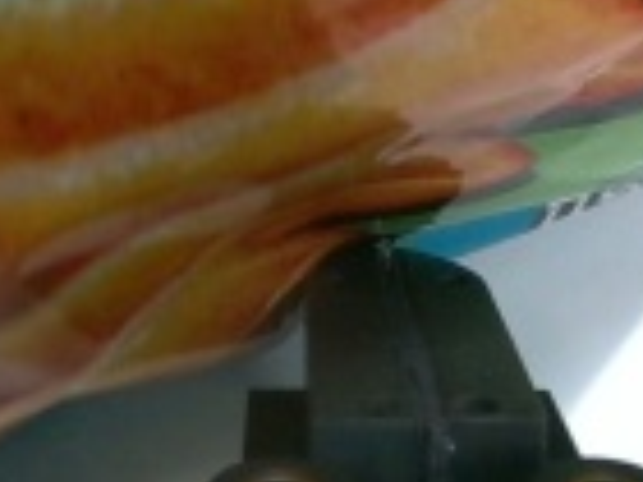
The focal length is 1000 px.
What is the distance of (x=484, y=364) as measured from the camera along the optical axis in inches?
3.44

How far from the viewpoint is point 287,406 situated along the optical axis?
92 millimetres

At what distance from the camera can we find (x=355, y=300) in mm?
100

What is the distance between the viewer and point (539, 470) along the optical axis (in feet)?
0.260

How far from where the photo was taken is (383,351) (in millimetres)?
90

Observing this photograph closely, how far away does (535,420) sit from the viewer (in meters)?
0.079

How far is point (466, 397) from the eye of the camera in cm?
8.2

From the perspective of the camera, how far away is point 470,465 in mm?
79
